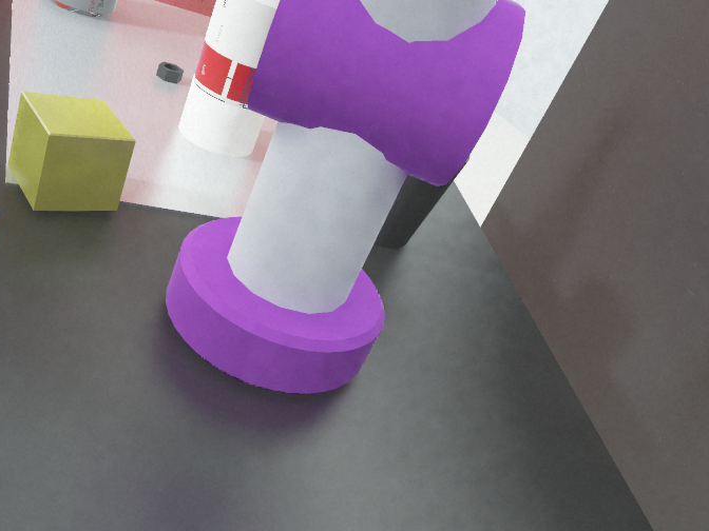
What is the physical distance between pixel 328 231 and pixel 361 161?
0.120ft

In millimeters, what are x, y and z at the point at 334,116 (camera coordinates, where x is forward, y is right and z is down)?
(298, -8, -61)

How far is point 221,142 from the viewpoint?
21.24 inches

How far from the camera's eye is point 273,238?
335mm

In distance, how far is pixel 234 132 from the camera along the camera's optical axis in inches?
21.17

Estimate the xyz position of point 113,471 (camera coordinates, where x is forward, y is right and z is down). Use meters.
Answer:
(0.276, -0.092, 0.079)

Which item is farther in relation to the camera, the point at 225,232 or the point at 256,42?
the point at 256,42

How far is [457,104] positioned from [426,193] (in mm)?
214

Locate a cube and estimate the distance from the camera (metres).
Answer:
(70,153), 0.382 metres

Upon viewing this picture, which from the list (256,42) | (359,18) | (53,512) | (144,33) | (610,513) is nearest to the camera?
(53,512)

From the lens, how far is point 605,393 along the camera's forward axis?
66.3 cm

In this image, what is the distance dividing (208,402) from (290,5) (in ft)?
0.570

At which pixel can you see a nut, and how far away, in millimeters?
[170, 73], 620 millimeters

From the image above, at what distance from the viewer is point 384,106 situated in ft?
0.954

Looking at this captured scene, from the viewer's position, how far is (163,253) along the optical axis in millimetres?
411

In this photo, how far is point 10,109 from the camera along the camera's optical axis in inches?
18.69

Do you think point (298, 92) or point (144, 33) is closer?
point (298, 92)

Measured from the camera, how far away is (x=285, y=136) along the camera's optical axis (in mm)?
322

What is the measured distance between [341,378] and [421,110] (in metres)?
0.143
